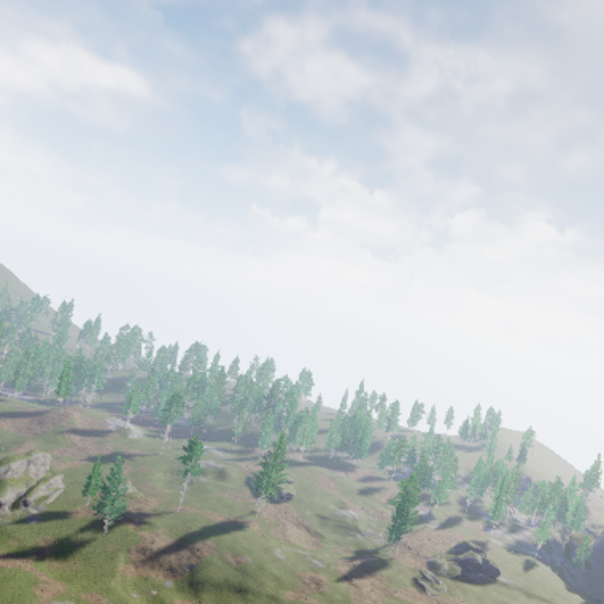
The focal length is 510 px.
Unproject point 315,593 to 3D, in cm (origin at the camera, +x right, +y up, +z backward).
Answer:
(208, -3874, -6547)

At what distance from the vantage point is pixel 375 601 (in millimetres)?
66331

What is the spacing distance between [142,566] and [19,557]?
47.1 ft

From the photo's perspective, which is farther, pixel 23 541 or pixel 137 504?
pixel 137 504

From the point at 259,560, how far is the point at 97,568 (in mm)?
21140

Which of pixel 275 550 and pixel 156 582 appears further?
pixel 275 550

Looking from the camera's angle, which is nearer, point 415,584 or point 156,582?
point 156,582

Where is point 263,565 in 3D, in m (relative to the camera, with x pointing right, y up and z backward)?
(-5.08, -37.11, -70.17)

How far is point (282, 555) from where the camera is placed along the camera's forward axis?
2931 inches

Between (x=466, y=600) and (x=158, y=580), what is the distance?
44481mm

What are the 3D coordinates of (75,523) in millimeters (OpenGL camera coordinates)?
(-29834, -30035, -69298)

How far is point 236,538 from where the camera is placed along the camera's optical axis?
7583 cm

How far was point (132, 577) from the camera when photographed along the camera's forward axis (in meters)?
64.2

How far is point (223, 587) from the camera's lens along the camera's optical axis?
65.2 m

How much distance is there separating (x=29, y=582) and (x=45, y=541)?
921 centimetres

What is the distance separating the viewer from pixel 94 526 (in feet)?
228

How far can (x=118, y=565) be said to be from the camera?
64656 mm

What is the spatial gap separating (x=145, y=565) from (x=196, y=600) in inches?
346

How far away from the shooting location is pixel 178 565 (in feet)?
224

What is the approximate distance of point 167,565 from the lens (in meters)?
68.0

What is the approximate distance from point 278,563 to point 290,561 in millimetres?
2141
